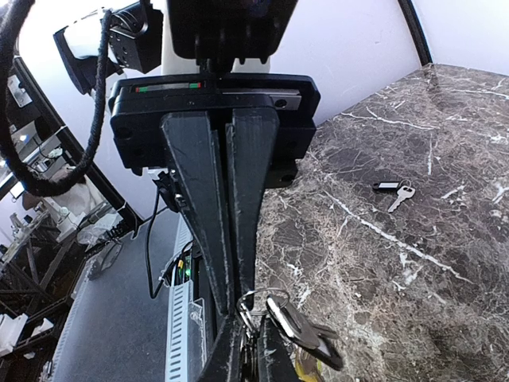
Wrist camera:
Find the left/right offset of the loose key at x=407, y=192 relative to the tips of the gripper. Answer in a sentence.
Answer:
The sideways correction needed to align the end effector with the loose key at x=407, y=192 is 22.1 centimetres right.
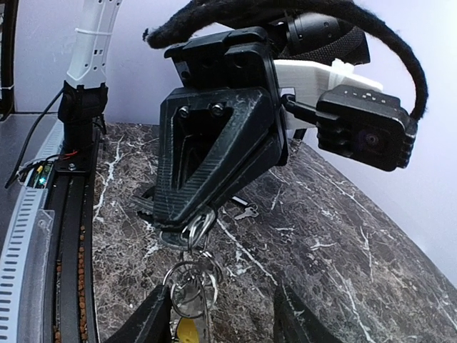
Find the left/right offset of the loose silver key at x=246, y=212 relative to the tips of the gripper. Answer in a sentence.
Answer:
The sideways correction needed to align the end effector with the loose silver key at x=246, y=212 is 4.3 centimetres right.
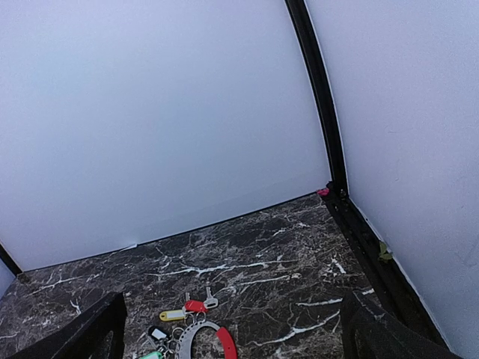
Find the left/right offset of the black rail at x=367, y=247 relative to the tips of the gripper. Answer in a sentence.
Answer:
The sideways correction needed to align the end effector with the black rail at x=367, y=247 is 23.8 centimetres right.
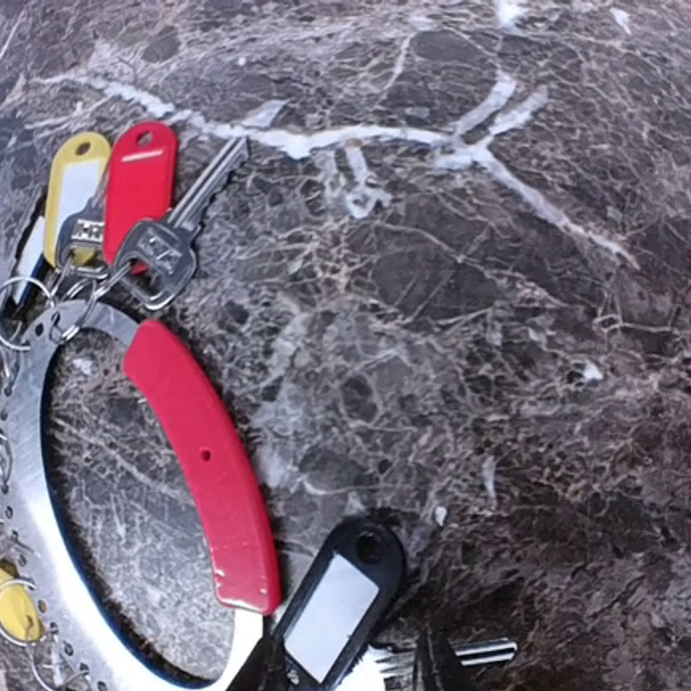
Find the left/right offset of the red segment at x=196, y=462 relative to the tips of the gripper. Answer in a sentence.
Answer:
The sideways correction needed to align the end effector with the red segment at x=196, y=462 is 3.8 centimetres left.
